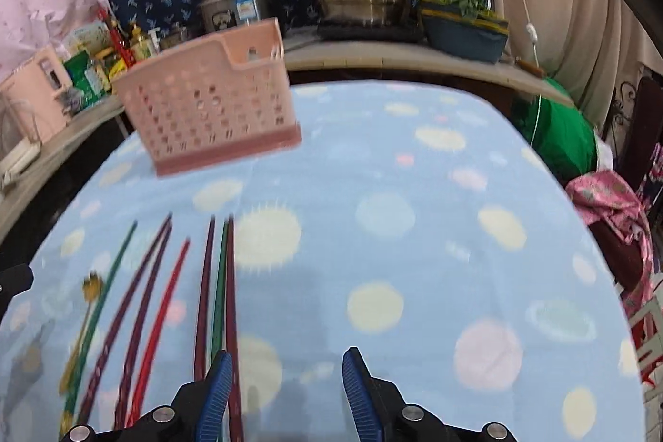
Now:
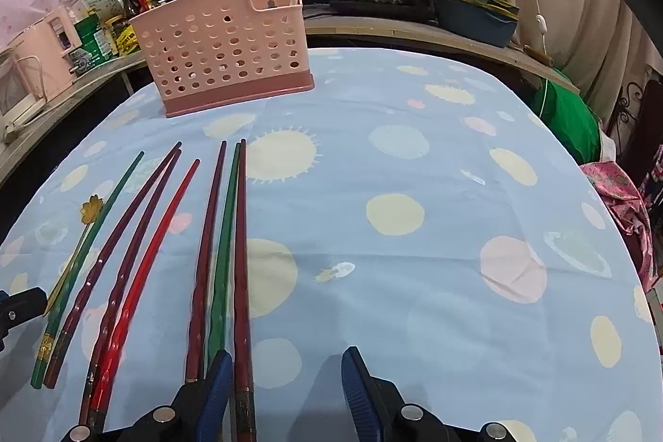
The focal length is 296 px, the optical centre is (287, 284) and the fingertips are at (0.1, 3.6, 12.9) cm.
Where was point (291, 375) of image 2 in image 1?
out of view
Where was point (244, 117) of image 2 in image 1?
[232, 186]
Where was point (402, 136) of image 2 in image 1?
[388, 207]
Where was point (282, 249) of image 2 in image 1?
[269, 348]
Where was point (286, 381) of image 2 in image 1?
out of view
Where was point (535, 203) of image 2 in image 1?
[521, 271]
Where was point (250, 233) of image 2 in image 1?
[240, 330]
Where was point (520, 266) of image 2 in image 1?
[495, 353]
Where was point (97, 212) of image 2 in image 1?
[98, 292]
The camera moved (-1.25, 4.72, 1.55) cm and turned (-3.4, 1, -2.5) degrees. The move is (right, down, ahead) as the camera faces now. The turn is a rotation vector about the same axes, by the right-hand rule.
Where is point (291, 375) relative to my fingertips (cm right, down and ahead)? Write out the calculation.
Same point in image 1: out of view, so can't triangulate
Depth by eye: about 12.6 cm
Right of the camera = (x - centre x) * depth / focal length = (291 - 287) * 12.6 / 296 = 0.2 cm
Down from the camera = (y - centre y) * depth / focal length = (375 - 284) * 12.6 / 296 = 3.9 cm
From the fingertips = (right, down, depth) - fingertips = (0.2, 3.9, 12.6) - (0.1, 3.6, 12.9) = (0.1, 0.3, -0.3) cm
Is that point where the fingertips would close? yes
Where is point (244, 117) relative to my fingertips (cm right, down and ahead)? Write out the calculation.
Same point in image 1: (232, 186)
Lens distortion: too large to triangulate
Depth by eye: about 25.5 cm
Right of the camera: about -4.2 cm
Down from the camera: about -16.4 cm
From the fingertips = (right, down, depth) - fingertips = (-4.2, -16.4, 25.5) - (0.1, 3.6, 12.9) = (-4.3, -20.0, 12.6) cm
Is that point where the fingertips would close? no
